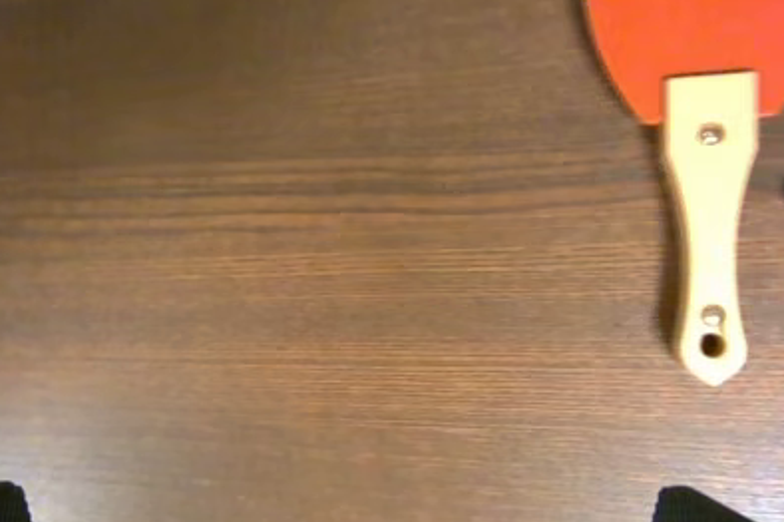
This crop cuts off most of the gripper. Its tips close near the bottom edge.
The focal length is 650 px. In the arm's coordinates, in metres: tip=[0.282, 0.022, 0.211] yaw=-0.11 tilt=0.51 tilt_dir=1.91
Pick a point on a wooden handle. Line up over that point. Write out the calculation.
Wooden handle: pixel (709, 122)
Going straight down, the gripper lands at: (446, 365)
Offset right in the image ≈ 0.111 m
Offset up in the image ≈ 0.107 m
Image right, in the arm's axes = (cos(yaw), sin(yaw)) = (cos(-0.11), sin(-0.11)) = (0.994, -0.110)
Image up, in the arm's axes = (-sin(yaw), cos(yaw)) = (0.110, 0.994)
Move = offset right · image right + offset up · image up = 0.111 · (0.994, -0.110) + 0.107 · (0.110, 0.994) = (0.122, 0.094) m
New position = tip + move = (0.282, 0.022) + (0.122, 0.094) = (0.404, 0.116) m
Length of the move = √(0.122² + 0.094²) = 0.154 m
Lined up already (within 0.02 m)? 0.154 ≥ 0.02, so no
